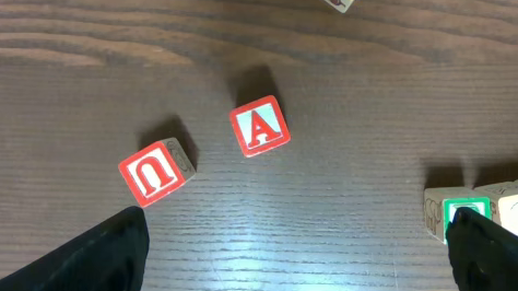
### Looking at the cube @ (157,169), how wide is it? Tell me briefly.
About 0.038 meters.

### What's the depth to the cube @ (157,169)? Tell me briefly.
0.211 meters.

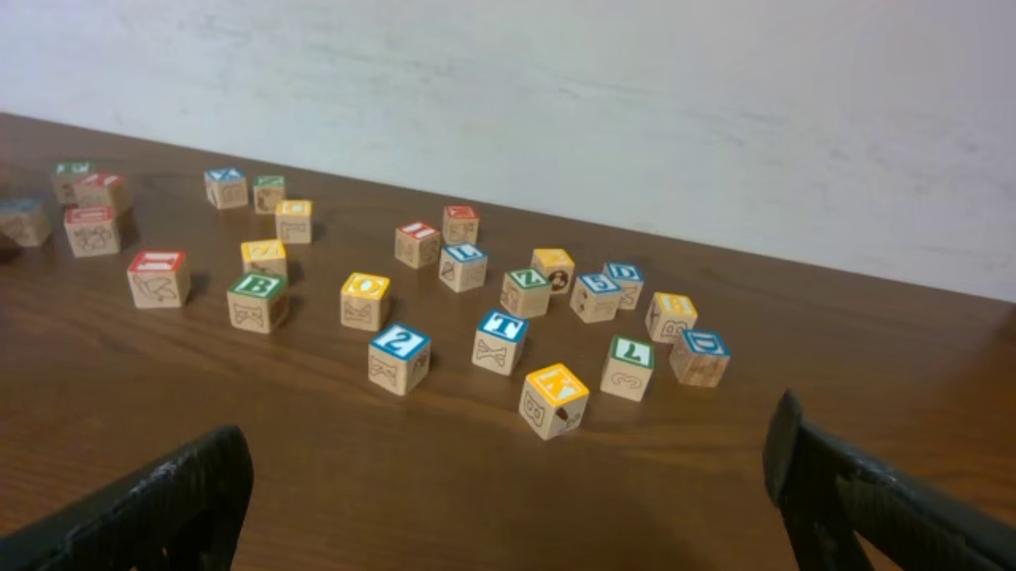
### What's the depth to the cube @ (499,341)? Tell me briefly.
0.350 meters.

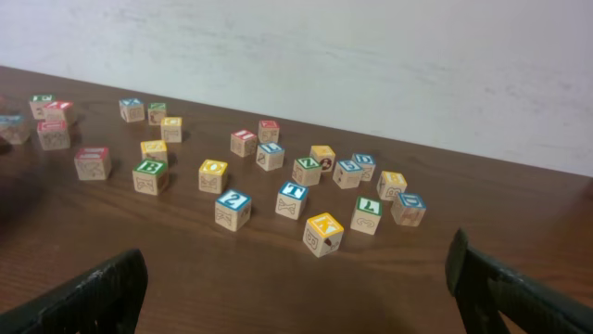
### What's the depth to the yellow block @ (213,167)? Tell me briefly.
0.377 meters.

